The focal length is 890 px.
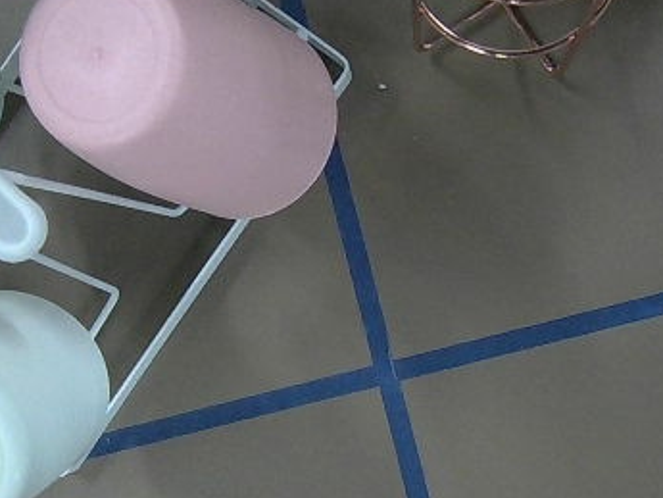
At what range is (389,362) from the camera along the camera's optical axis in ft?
1.30

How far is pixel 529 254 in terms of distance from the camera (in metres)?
0.40

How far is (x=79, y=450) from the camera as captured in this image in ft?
0.99

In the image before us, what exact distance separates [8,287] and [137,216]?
69mm

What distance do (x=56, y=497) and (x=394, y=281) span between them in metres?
0.18

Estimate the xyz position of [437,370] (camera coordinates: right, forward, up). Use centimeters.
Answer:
(4.7, 39.5, -5.4)

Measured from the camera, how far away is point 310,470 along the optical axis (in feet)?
1.30

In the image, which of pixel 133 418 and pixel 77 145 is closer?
pixel 77 145

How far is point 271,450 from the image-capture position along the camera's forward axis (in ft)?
1.31

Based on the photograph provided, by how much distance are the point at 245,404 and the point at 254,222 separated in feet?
0.27

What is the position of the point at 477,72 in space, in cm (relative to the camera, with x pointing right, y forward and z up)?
(6.6, 40.5, 7.9)

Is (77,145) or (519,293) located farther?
(519,293)

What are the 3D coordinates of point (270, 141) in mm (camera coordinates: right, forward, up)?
(-20, 300, 35)

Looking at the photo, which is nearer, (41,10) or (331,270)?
(41,10)

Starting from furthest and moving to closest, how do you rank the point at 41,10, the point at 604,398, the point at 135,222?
the point at 135,222 → the point at 604,398 → the point at 41,10

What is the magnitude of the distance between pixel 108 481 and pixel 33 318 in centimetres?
12.8

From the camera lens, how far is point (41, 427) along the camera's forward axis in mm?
266

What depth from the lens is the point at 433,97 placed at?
405 mm

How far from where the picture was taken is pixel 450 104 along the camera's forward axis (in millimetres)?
404

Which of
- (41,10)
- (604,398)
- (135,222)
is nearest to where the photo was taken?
(41,10)

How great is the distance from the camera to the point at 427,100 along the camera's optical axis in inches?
15.96

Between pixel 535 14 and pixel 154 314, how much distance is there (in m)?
0.22

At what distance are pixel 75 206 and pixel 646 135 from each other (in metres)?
0.26
